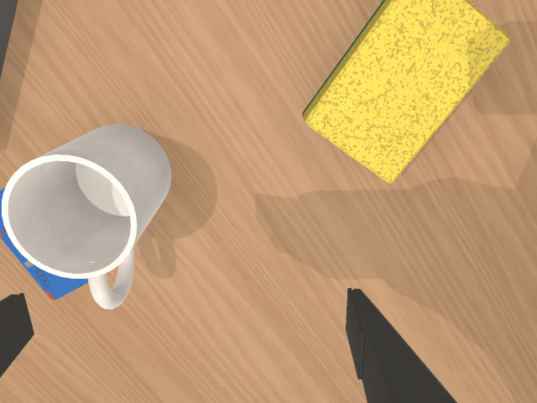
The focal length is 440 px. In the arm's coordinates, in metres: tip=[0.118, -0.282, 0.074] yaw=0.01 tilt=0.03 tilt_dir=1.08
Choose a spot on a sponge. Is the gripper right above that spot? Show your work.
Sponge: pixel (404, 80)
Where the gripper would land: (230, 163)
Error right in the image ≈ 0.103 m
Error up in the image ≈ 0.053 m
Image right, in the arm's axes = (cos(yaw), sin(yaw)) = (cos(0.01), sin(0.01)) = (1.000, 0.010)
Image up, in the arm's axes = (-sin(yaw), cos(yaw)) = (-0.010, 1.000)
Move = error right × image right + error up × image up = 0.103 × (1.000, 0.010) + 0.053 × (-0.010, 1.000) = (0.102, 0.054) m
Goal = tip + move = (0.118, -0.282) + (0.102, 0.054) = (0.220, -0.228) m
Length of the move = √(0.102² + 0.054²) = 0.115 m
Lined up (within 0.02 m)? 0.115 ≥ 0.02, so no
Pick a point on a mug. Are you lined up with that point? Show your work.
Mug: pixel (87, 207)
Where the gripper would land: (230, 163)
Error right in the image ≈ -0.094 m
Error up in the image ≈ -0.025 m
Image right, in the arm's axes = (cos(yaw), sin(yaw)) = (cos(0.01), sin(0.01)) = (1.000, 0.010)
Image up, in the arm's axes = (-sin(yaw), cos(yaw)) = (-0.010, 1.000)
Move = error right × image right + error up × image up = -0.094 × (1.000, 0.010) + (-0.025) × (-0.010, 1.000) = (-0.094, -0.026) m
Goal = tip + move = (0.118, -0.282) + (-0.094, -0.026) = (0.024, -0.308) m
Length of the move = √((-0.094)² + (-0.026)²) = 0.098 m
Lined up (within 0.02 m)? 0.098 ≥ 0.02, so no
